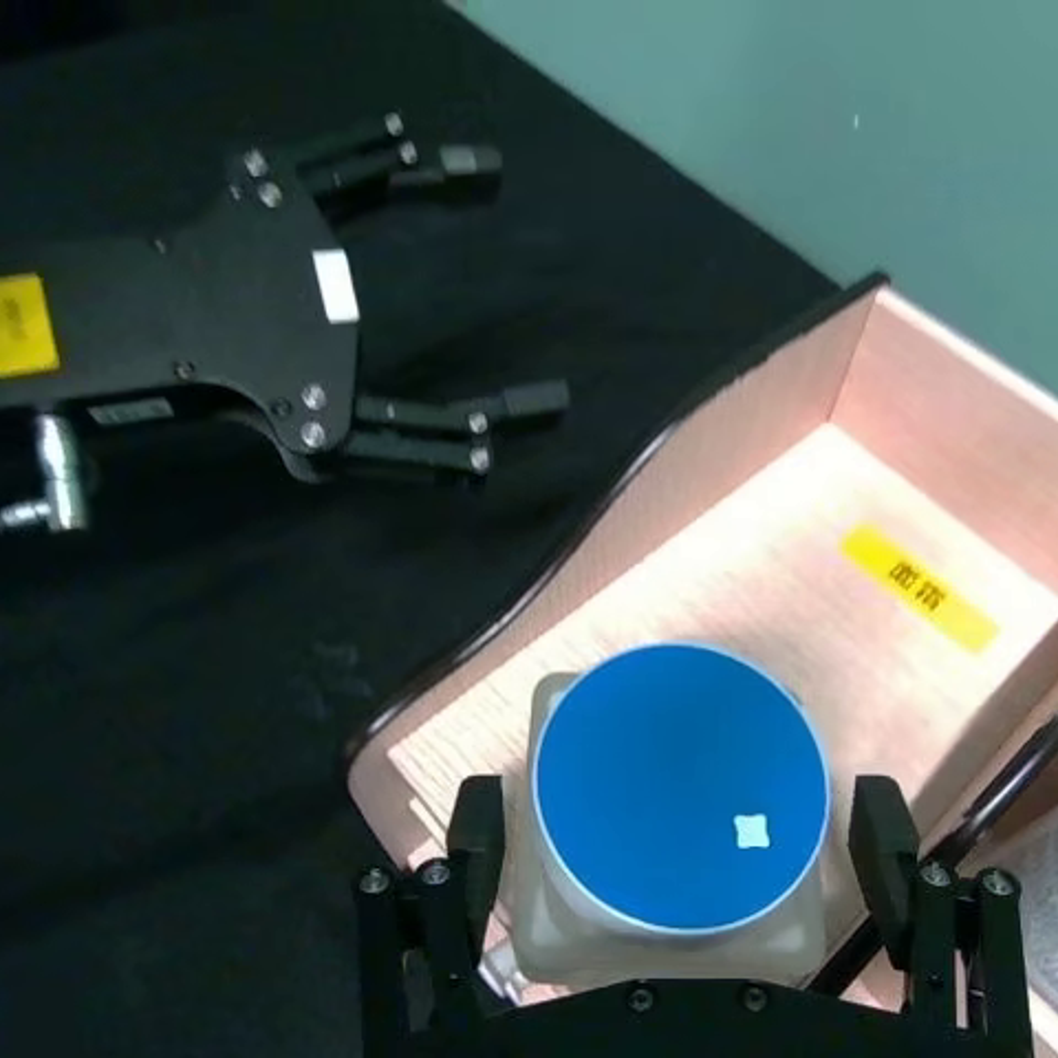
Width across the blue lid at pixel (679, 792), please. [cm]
~5.3 centimeters.

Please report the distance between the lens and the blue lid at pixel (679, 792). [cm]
~15.4 centimeters.

